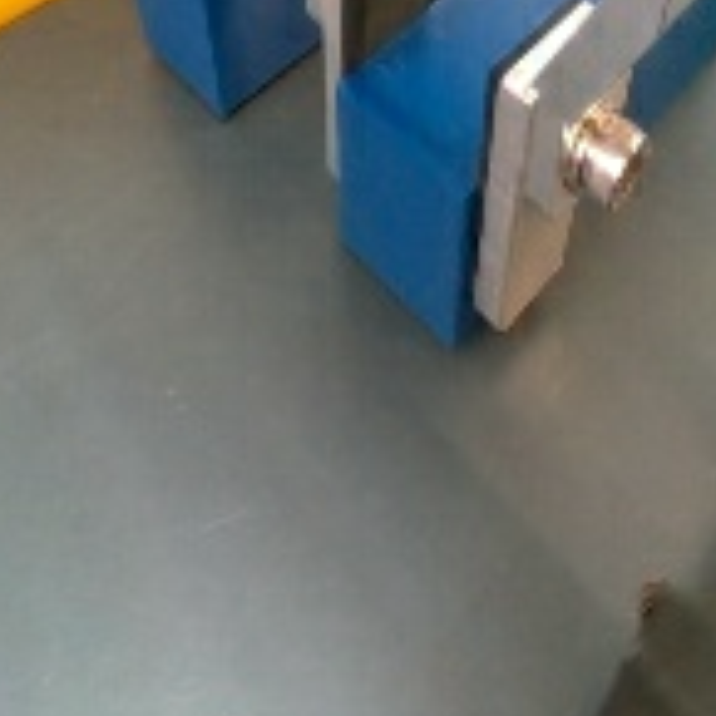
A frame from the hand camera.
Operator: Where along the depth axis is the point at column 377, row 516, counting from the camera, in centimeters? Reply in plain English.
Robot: From where the picture was taken, the point at column 377, row 516 is about 13.0 cm away.
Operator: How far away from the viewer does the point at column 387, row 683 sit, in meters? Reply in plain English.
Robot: The range from the camera to the point at column 387, row 683 is 0.116 m.
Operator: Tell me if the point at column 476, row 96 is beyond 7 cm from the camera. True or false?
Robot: True.
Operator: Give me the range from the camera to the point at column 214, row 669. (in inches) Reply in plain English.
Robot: The z-distance from the camera to the point at column 214, row 669 is 4.7 in.
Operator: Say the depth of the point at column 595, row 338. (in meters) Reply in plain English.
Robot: From the viewpoint of this photo, the point at column 595, row 338 is 0.145 m away.
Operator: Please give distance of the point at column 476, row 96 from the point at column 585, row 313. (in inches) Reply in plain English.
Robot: The distance separating the point at column 476, row 96 and the point at column 585, row 313 is roughly 1.5 in.
